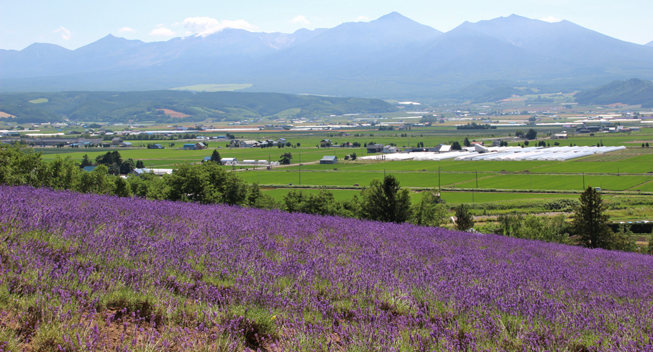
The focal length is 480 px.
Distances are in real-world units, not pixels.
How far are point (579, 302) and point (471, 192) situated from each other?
62.9 m

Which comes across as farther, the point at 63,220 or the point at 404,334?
the point at 63,220

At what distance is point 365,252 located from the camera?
6867 mm

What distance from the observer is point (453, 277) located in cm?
595

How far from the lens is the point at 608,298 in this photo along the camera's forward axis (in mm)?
6055

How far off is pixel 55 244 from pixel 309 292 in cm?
283

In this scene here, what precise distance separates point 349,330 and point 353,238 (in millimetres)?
3690

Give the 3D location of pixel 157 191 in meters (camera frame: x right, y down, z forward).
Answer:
(-15.34, 1.40, 43.16)

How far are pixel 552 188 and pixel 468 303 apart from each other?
7138 centimetres

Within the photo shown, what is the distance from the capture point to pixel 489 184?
7381 cm

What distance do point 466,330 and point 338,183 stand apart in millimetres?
70234

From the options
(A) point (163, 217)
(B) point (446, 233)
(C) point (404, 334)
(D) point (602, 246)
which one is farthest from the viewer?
(D) point (602, 246)

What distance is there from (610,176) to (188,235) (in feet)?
286

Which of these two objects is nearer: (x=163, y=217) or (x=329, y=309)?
(x=329, y=309)

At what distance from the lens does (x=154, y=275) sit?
4883 millimetres

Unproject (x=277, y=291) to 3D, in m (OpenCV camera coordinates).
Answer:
(-0.50, 1.19, 4.91)

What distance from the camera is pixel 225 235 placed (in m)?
6.57

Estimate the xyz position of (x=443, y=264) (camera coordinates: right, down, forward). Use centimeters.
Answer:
(164, 124, 669)

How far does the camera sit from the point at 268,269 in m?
5.35

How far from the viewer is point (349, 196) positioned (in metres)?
61.7

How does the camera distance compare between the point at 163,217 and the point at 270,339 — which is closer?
the point at 270,339

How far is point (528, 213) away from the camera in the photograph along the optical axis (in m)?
53.1

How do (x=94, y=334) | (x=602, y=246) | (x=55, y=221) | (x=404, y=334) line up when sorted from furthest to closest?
(x=602, y=246) > (x=55, y=221) > (x=404, y=334) > (x=94, y=334)
